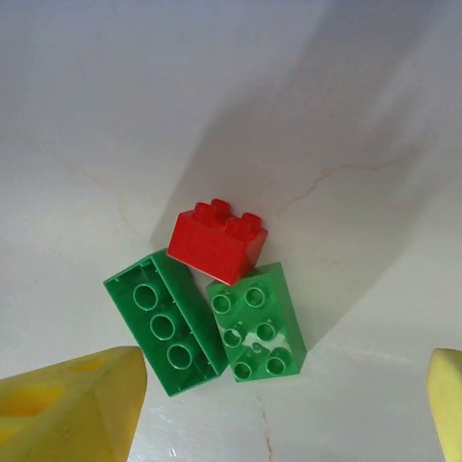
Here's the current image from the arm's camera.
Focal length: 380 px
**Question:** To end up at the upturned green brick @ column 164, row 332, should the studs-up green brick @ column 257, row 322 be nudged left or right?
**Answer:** left

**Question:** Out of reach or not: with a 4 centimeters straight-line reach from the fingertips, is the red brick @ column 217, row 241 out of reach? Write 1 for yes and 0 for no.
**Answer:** 1

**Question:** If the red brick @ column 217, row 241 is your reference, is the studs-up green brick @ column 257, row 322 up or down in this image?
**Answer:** down

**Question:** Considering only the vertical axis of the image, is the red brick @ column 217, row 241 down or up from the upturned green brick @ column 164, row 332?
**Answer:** up

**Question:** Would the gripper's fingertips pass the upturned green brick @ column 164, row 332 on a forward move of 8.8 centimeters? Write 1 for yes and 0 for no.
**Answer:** 1

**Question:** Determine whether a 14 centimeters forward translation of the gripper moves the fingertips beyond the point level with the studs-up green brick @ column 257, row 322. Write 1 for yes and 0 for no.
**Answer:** 1

